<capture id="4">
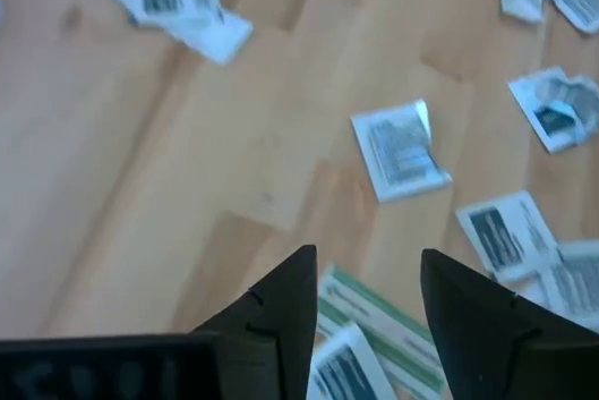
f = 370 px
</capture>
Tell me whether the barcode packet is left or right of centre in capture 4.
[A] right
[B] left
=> [A]
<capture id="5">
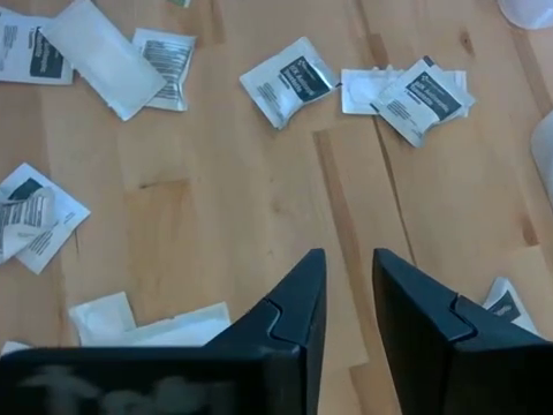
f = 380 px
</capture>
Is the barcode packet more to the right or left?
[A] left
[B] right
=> [A]
